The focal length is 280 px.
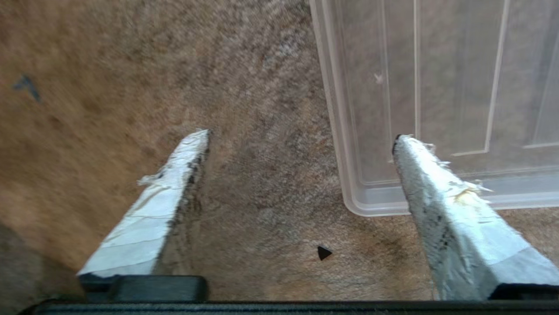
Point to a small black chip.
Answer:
[323, 252]

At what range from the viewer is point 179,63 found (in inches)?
6.44

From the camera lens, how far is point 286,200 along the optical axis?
20.0 centimetres

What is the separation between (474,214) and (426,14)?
0.329ft

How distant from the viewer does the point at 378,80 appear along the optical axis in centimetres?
14.8

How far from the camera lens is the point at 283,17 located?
14.1 cm

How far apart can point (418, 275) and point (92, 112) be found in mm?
264

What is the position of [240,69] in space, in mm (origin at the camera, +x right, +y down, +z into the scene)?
(-23, -51, 159)

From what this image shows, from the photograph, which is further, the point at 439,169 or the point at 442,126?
the point at 442,126

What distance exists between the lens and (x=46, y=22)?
6.52 inches

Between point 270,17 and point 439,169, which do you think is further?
point 270,17

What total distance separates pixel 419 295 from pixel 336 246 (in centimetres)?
8.3

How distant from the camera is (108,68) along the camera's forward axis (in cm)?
17.3

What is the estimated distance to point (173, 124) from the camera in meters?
0.186

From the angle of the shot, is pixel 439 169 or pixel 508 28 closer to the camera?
pixel 439 169

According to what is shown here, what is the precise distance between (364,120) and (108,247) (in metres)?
0.136

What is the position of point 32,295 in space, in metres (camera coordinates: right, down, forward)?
(-0.307, 0.167, 0.349)

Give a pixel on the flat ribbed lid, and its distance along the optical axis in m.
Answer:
(436, 88), 0.145 m

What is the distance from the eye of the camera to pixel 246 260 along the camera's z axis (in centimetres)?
24.3
